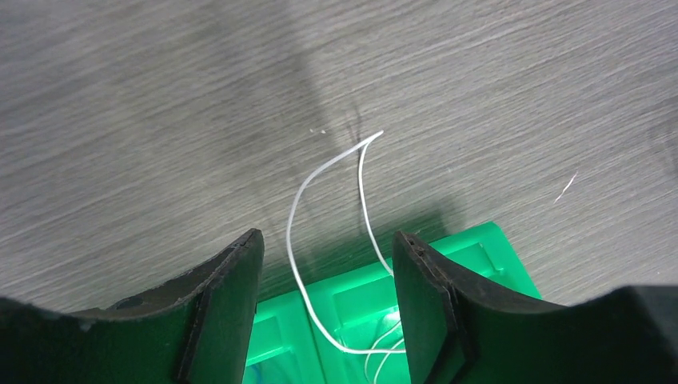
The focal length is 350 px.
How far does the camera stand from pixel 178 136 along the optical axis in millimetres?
176

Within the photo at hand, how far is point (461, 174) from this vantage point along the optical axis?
0.713ft

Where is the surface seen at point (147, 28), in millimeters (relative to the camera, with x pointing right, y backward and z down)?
(-87, -155, -75)

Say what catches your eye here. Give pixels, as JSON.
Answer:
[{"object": "white cable", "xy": [290, 218]}]

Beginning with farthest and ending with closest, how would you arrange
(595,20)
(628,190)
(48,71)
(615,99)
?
1. (628,190)
2. (615,99)
3. (595,20)
4. (48,71)

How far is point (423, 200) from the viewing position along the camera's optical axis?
21.9cm

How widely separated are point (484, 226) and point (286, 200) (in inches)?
4.63

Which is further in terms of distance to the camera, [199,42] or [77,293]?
[77,293]

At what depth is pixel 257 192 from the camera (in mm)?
195

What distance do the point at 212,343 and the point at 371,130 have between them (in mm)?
142

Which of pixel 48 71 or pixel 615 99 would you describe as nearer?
pixel 48 71

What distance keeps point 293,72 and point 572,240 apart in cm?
23.8

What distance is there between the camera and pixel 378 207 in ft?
0.70

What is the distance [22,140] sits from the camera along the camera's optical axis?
163mm

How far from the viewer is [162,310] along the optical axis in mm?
61

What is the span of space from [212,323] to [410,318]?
6.4 centimetres

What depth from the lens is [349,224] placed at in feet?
0.71

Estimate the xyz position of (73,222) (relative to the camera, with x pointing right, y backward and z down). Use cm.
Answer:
(-14.1, -18.2, 1.6)
